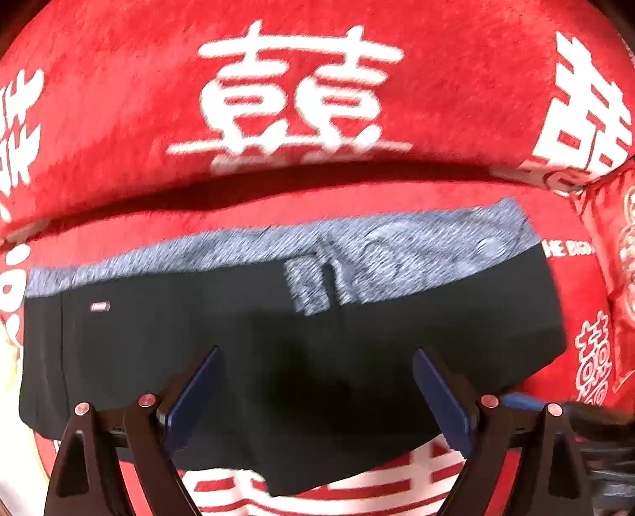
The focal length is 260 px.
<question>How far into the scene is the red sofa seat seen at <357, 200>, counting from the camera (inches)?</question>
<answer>10.5 inches</answer>
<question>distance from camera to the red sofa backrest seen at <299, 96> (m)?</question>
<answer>0.166 meters</answer>
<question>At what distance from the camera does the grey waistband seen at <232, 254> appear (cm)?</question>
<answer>23.5 centimeters</answer>
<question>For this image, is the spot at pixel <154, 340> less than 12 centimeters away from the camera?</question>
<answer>no</answer>
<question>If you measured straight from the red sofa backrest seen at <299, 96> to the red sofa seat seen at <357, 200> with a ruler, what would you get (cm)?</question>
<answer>13.1 centimeters</answer>
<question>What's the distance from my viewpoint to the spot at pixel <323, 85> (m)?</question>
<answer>0.161 meters</answer>
